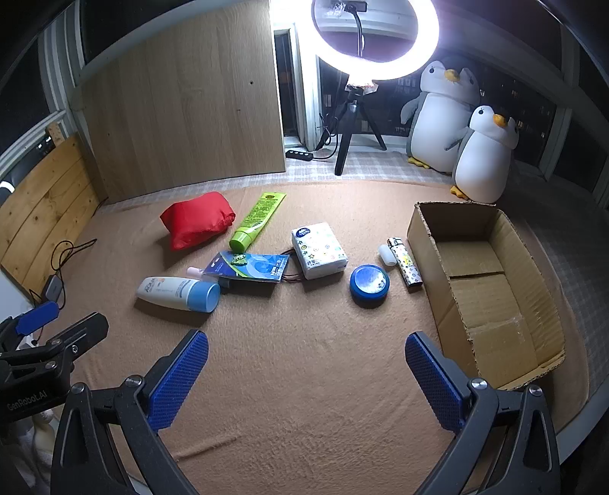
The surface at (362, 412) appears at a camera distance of 0.20 m.
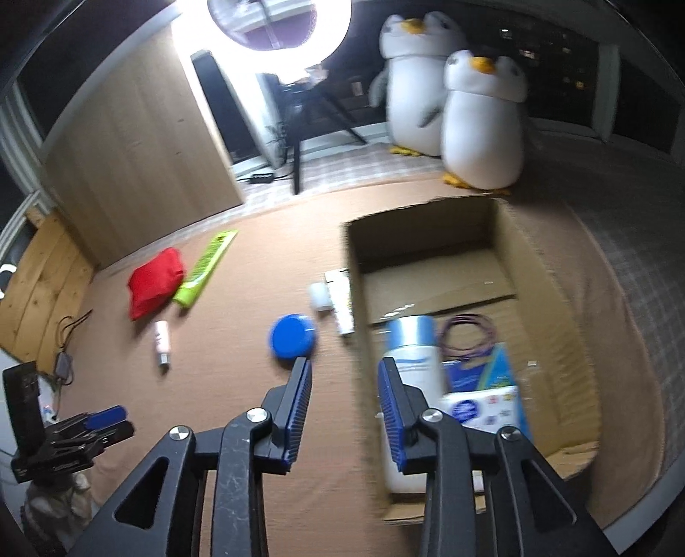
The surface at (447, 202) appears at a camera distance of 0.25 m.
